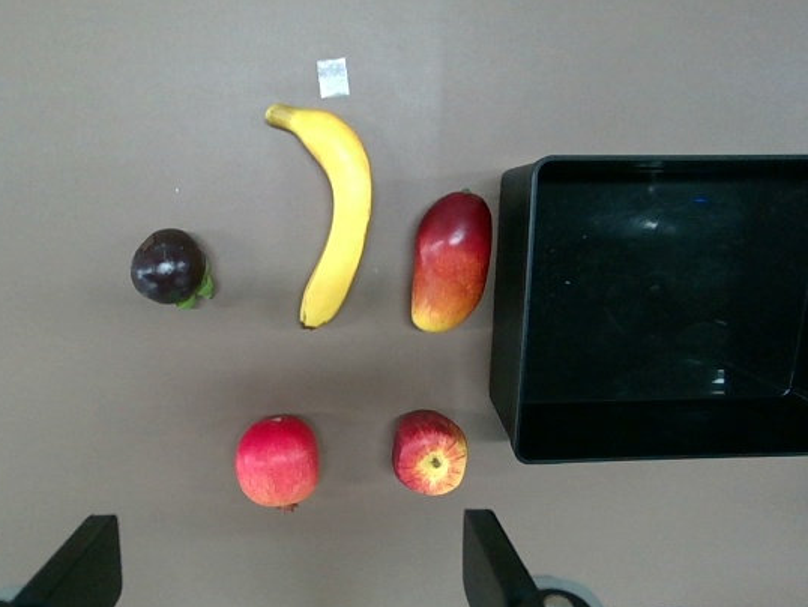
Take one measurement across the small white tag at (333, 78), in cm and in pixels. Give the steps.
Physical size ≈ 3.0 cm
Edge pixels: (331, 58), (335, 96)
Size in pixels = sqrt((335 - 331)^2 + (96 - 58)^2) = 38 px
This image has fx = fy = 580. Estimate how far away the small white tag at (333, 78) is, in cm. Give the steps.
Distance = focal length * physical size / size in pixels = 580 * 3.0 / 38 = 45.8 cm
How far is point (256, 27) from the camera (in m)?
0.475
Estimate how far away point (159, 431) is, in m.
0.552
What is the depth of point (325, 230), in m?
0.515
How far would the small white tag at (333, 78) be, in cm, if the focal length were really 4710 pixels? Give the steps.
Distance = focal length * physical size / size in pixels = 4710 * 3.0 / 38 = 371.8 cm
